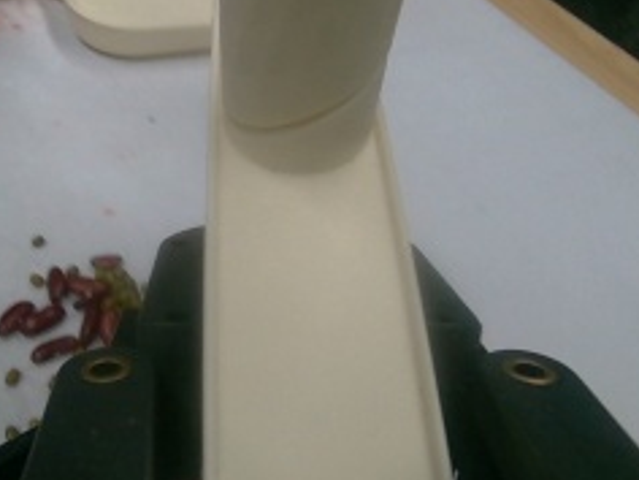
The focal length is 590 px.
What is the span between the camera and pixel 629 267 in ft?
0.948

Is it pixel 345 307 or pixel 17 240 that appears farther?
pixel 17 240

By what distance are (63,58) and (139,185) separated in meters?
0.098

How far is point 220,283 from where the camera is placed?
82mm

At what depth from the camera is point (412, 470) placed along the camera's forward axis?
6.9cm

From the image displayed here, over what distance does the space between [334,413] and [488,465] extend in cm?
1.8

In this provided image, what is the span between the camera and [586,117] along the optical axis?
36.5 centimetres

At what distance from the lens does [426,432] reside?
2.85 inches

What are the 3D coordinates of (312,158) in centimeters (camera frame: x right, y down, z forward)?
(-0.1, -1.3, 9.6)

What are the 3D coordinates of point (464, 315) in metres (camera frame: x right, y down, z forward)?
(0.020, 0.011, 0.088)

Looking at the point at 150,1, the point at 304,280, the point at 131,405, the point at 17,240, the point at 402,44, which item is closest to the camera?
the point at 131,405

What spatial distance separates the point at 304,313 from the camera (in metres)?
0.081

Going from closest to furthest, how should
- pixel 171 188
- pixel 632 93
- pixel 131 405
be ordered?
pixel 131 405 → pixel 171 188 → pixel 632 93

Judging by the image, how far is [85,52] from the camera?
29.7 cm

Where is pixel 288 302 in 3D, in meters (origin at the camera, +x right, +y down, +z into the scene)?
(-0.005, 0.009, 0.082)

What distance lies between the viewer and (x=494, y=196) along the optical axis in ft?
0.980

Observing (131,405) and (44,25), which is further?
(44,25)

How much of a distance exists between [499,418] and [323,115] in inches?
2.05

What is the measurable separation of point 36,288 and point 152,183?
0.071 metres

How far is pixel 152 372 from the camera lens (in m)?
0.070

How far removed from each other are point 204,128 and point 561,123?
20.4 centimetres

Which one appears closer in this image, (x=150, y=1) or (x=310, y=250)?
(x=310, y=250)

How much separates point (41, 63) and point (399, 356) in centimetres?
27.6
